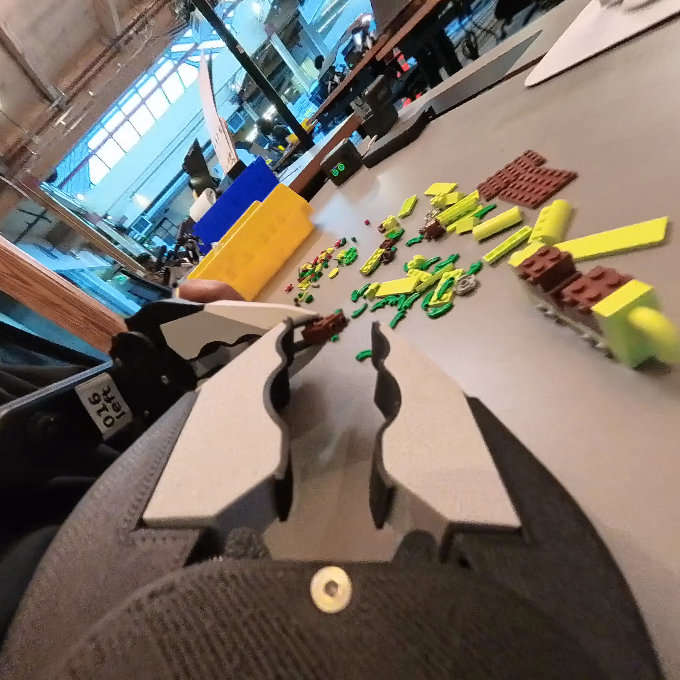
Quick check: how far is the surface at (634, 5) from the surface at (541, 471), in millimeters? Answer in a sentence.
The segment joining the surface at (634, 5) and the surface at (541, 471) has a length of 469 millimeters.

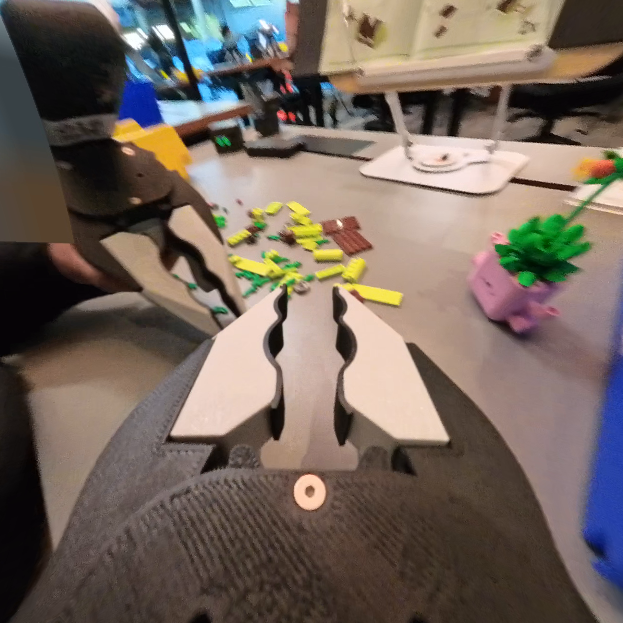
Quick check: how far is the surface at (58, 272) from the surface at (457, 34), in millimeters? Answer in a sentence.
The segment joining the surface at (58, 272) and the surface at (457, 34) has a length of 478 millimeters.

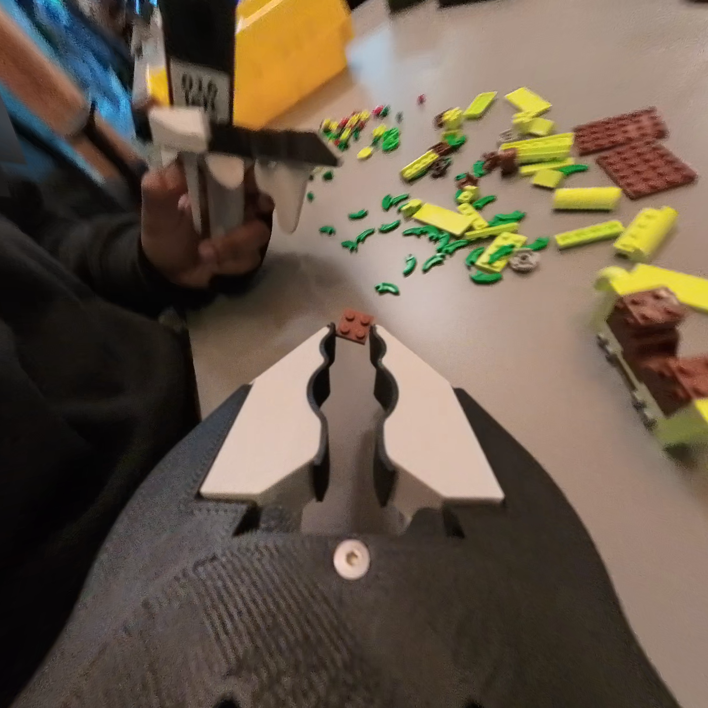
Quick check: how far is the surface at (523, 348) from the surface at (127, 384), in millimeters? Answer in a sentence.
The segment joining the surface at (523, 348) and the surface at (127, 384) has a length of 259 millimeters.

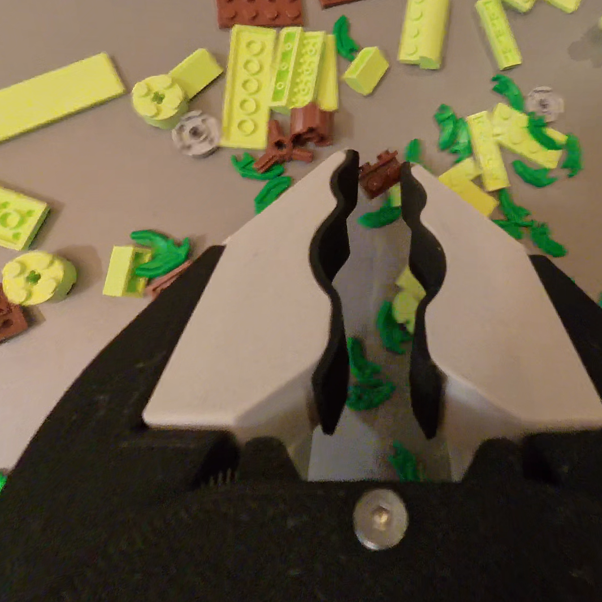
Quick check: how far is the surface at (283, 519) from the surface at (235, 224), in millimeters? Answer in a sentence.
The segment joining the surface at (283, 519) and the surface at (235, 224) has a length of 124 millimeters.

